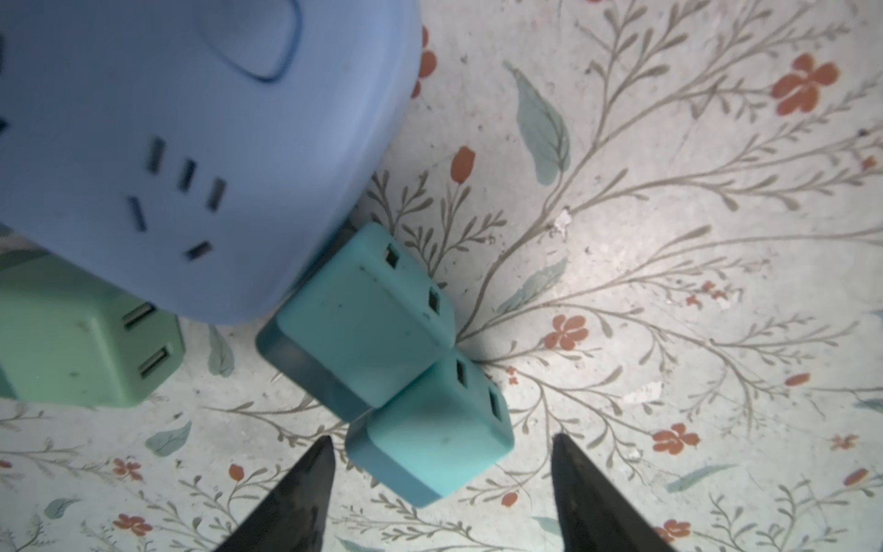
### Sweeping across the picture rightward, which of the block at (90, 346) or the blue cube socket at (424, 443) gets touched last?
The blue cube socket

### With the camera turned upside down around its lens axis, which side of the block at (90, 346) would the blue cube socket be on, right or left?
Left

